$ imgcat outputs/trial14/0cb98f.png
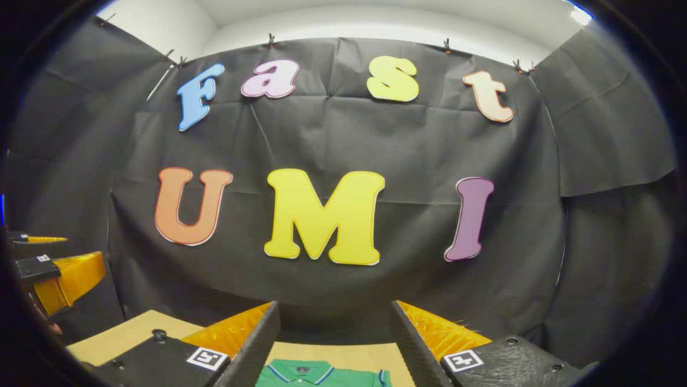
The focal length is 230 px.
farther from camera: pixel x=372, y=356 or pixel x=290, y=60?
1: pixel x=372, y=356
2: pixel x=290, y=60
2: pixel x=290, y=60
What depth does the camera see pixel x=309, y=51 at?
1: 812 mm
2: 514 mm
1: 812 mm
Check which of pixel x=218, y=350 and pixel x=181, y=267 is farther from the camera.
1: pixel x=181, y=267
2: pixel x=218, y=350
1: pixel x=181, y=267
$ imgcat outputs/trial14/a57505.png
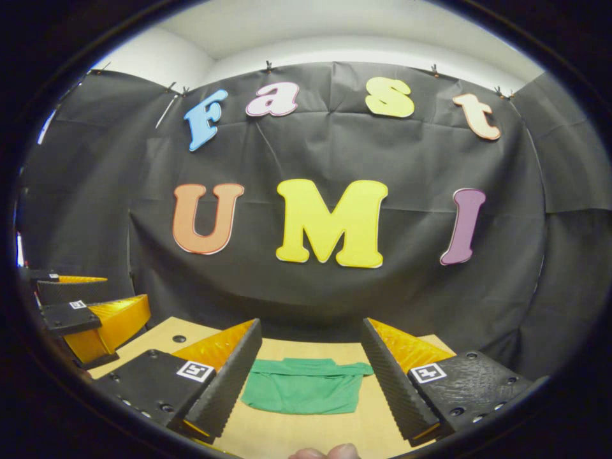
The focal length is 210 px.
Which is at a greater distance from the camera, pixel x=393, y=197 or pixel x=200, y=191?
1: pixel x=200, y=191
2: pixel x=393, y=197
1: pixel x=200, y=191
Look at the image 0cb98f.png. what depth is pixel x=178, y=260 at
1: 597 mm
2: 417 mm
1: 597 mm
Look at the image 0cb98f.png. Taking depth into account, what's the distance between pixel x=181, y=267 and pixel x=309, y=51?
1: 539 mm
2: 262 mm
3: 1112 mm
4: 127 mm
3: 1112 mm
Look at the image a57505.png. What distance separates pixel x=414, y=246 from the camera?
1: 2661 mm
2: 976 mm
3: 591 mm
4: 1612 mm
3: 591 mm
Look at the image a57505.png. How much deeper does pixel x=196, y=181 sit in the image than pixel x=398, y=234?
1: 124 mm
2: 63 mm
1: 124 mm
